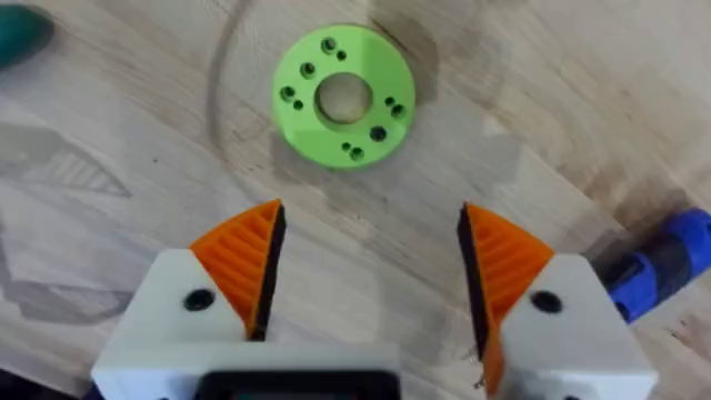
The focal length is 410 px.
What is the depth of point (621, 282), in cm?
30.4
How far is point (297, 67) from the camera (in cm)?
24.0
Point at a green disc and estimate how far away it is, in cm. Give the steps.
Pixel: (344, 49)
Opposite edges: (344, 26), (344, 168)
Apparent span = 168 − 26 = 142 px
Real span ≈ 8.6 cm
Distance from the camera = focal length × real span ÷ apparent span = 410 × 8.6 ÷ 142 = 24.8 cm
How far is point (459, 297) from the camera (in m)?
0.347
